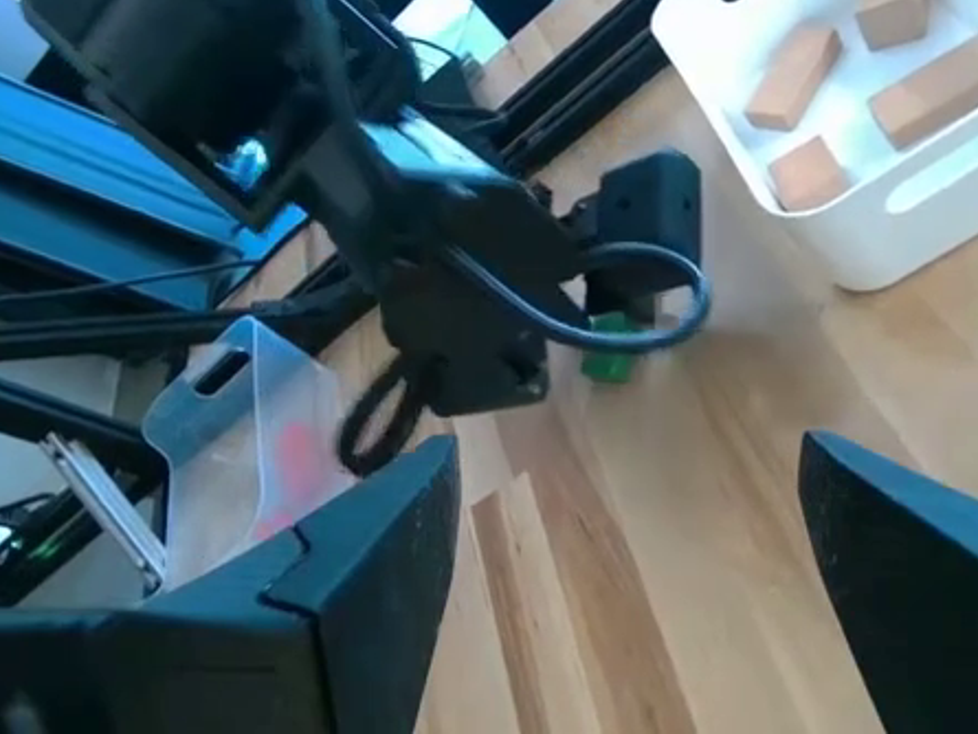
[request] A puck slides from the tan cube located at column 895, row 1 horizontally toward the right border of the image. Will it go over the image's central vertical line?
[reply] no
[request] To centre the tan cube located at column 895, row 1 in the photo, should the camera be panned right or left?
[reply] right
